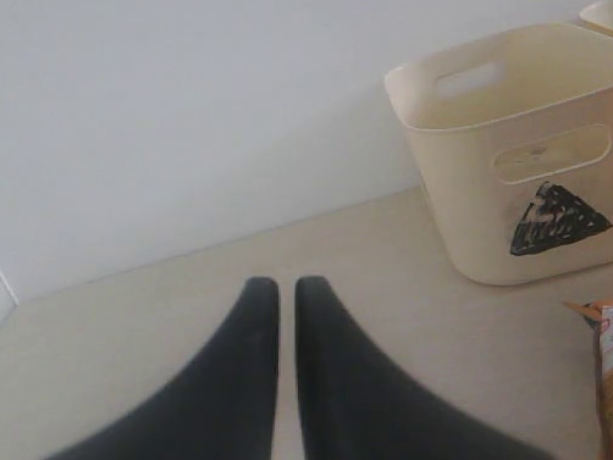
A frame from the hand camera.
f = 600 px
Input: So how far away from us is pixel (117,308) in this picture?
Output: 26 in
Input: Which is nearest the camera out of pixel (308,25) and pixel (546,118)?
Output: Pixel (546,118)
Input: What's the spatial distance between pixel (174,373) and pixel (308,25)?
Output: 14 in
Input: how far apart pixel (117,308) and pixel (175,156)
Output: 7 in
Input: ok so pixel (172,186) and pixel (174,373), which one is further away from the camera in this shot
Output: Pixel (172,186)
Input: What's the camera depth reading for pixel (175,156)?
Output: 27 in
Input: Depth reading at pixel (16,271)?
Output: 30 in
